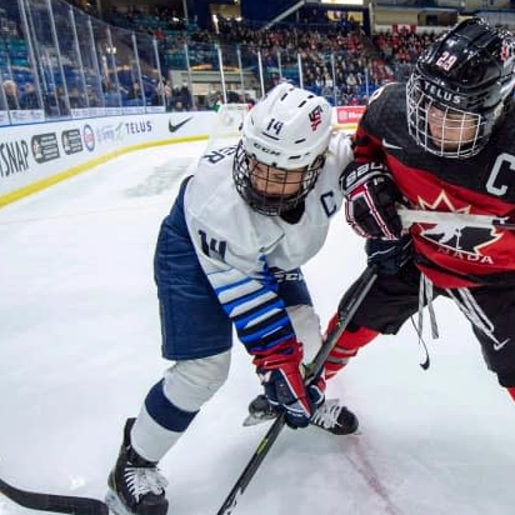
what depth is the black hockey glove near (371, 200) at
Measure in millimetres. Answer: approximately 1629 mm
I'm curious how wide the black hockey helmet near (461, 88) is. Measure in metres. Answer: approximately 0.211 m
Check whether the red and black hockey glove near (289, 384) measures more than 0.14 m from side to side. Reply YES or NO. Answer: YES
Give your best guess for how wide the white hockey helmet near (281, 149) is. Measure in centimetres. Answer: approximately 19.7 cm
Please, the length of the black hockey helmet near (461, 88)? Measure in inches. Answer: approximately 12.0 in
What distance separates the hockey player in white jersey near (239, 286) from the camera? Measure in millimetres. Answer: approximately 1604 mm
